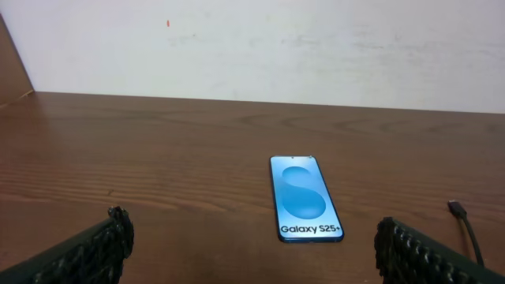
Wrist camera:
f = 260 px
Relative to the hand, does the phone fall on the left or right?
right
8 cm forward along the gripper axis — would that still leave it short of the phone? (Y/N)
Y
